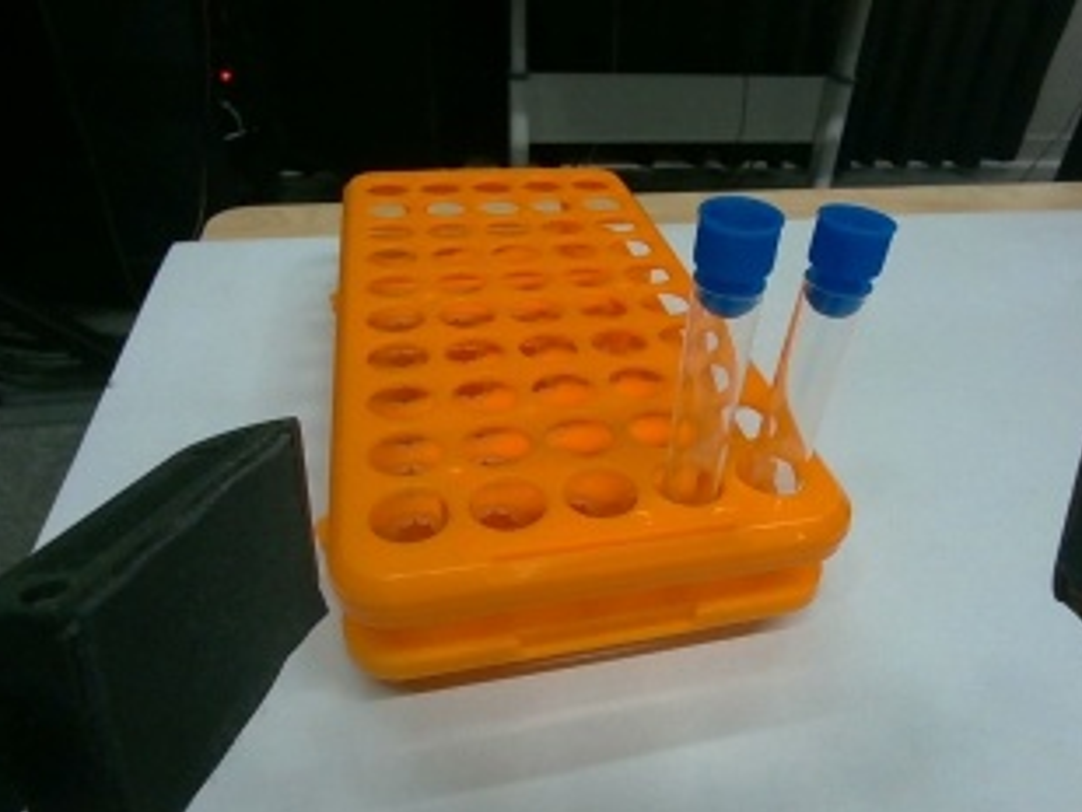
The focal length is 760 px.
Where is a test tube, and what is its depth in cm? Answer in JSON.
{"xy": [740, 225], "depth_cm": 14.0}
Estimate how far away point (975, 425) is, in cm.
30.2
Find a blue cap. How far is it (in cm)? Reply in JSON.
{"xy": [845, 250], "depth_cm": 15.2}
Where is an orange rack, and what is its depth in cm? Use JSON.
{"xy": [516, 554], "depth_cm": 16.9}
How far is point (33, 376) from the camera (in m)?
1.262
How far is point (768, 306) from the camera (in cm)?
36.8
